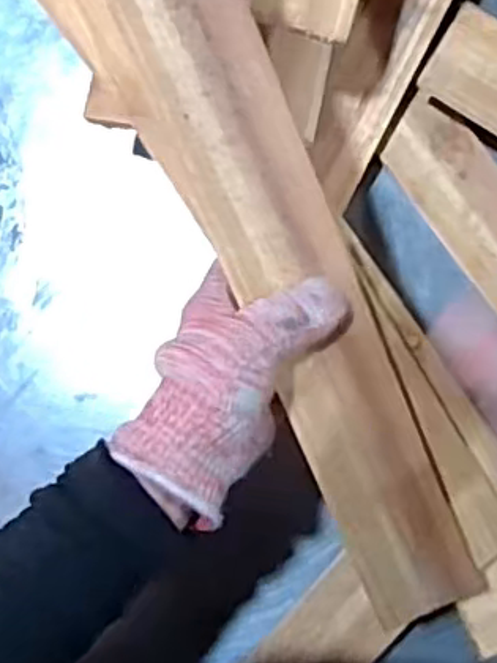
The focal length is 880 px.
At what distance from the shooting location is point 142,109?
41.5 centimetres

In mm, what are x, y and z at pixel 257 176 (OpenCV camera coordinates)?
(5, -75, 423)

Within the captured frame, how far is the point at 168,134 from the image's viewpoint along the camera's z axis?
41.4 cm

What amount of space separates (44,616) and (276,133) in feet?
0.800

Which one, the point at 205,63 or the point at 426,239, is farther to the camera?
the point at 426,239

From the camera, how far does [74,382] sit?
0.627 m

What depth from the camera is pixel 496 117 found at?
0.547 meters

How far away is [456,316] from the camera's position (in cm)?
59.0

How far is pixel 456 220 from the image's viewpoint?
58.7 centimetres

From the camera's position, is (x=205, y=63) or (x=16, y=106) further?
(x=16, y=106)

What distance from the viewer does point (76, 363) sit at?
62.9 cm

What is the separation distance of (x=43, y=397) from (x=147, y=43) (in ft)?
0.993

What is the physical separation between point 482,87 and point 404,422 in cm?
23.0

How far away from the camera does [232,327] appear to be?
419 mm

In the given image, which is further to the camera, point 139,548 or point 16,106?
point 16,106

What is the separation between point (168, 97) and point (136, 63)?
0.020m

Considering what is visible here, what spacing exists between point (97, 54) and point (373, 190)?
251 millimetres

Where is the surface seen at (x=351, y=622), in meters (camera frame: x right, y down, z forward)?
(0.067, 0.187, 0.569)

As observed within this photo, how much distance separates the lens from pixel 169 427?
0.415 metres

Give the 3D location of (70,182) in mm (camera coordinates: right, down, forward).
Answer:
(-127, -107, 633)

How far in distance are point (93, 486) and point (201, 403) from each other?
62 mm
